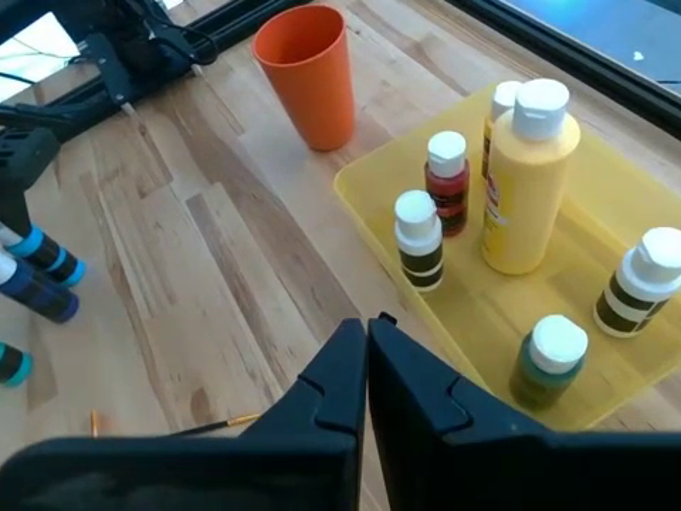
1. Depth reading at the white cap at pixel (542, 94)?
249 millimetres
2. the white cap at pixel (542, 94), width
26 millimetres
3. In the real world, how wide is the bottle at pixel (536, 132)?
46 millimetres
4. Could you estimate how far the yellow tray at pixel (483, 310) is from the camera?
365 millimetres
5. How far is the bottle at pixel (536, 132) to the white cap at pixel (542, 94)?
20 millimetres
